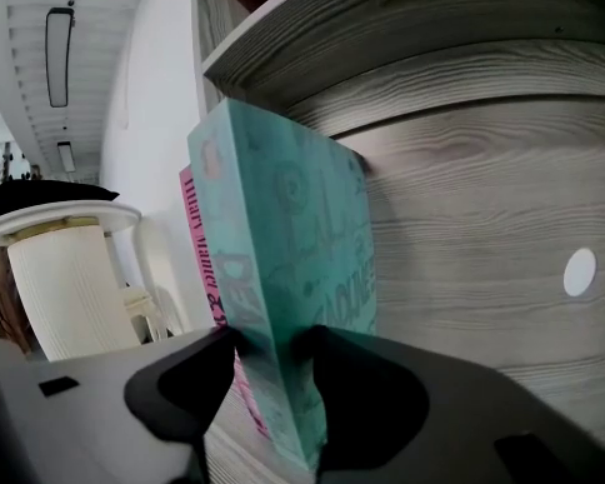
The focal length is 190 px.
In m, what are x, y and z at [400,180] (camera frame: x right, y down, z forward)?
(0.100, -0.061, 0.179)

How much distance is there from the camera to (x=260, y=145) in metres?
0.07

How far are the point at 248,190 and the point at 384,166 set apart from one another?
0.552ft

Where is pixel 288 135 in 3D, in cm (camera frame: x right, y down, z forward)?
(-0.6, -5.2, 8.4)

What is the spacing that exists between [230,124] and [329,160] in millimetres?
69

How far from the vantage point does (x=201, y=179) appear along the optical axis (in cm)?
7.5

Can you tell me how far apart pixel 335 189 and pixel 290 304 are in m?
0.07

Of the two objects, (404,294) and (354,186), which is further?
(404,294)

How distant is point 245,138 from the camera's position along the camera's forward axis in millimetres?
65

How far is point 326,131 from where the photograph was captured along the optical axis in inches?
7.67

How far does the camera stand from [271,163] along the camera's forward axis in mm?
75

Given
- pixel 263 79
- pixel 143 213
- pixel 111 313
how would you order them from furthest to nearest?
pixel 143 213 > pixel 111 313 > pixel 263 79

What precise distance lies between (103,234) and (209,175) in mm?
595

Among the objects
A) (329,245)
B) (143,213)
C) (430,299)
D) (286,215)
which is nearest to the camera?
(286,215)

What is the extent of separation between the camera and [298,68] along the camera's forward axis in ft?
0.44

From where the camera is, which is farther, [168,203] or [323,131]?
[168,203]

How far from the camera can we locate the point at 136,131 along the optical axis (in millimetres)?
591

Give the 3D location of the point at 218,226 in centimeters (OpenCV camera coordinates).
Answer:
(-3.6, -0.6, 7.6)

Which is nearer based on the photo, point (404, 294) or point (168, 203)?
point (404, 294)

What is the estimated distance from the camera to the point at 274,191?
0.08 meters

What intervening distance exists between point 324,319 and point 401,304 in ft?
0.48

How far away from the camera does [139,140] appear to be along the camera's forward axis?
0.58 meters

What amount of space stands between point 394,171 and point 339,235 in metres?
0.11
